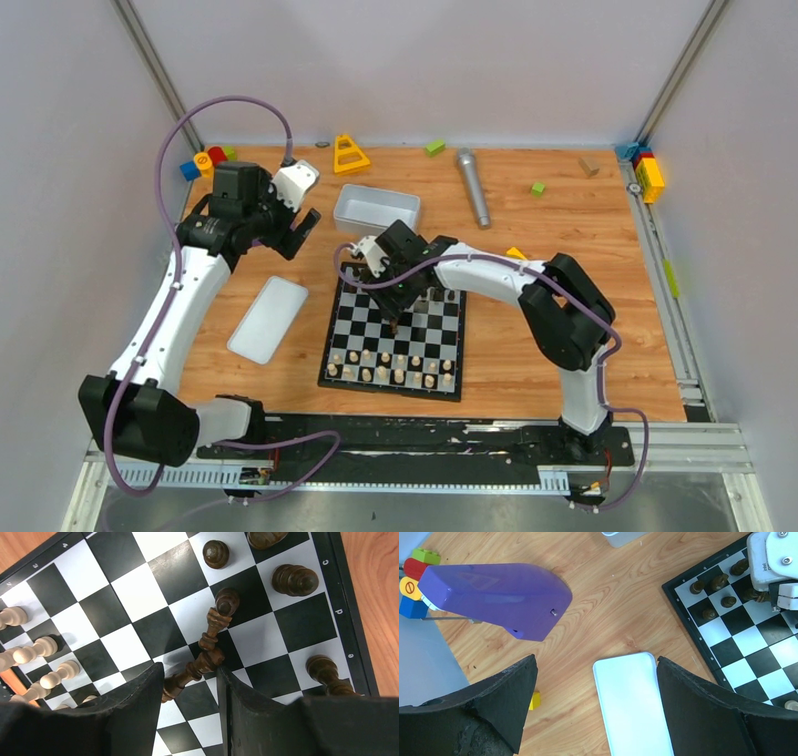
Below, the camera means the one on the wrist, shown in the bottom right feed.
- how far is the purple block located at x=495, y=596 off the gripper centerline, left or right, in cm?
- 11.4 cm left
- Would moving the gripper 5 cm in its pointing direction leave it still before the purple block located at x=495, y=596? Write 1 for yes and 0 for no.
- 1
